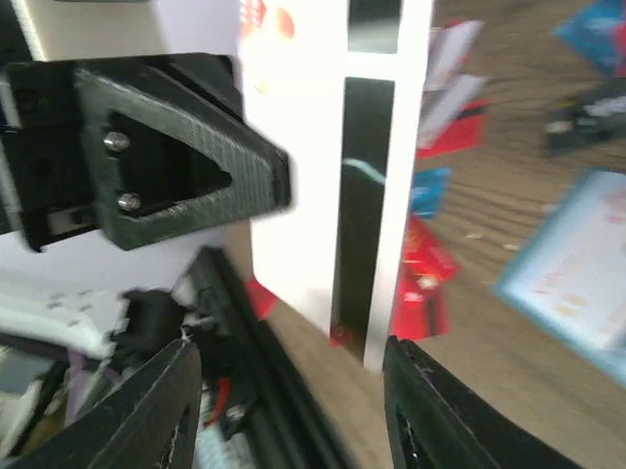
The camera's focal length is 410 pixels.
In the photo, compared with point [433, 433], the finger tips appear higher.
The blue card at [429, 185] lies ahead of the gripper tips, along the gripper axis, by 294 millimeters.
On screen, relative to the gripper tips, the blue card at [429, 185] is higher.
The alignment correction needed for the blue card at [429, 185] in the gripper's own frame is 130 millimeters to the right and 68 millimeters down.
